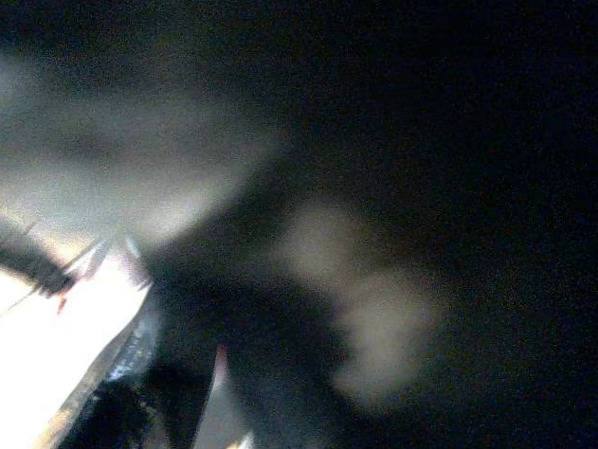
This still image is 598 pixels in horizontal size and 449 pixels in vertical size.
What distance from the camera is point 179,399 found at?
66 mm

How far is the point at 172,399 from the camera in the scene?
65mm

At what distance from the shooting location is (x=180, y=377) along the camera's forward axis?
0.07 meters

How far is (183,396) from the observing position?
0.07 meters

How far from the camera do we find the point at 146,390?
2.51 inches

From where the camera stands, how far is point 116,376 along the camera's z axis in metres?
0.07

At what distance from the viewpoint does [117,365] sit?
0.219ft
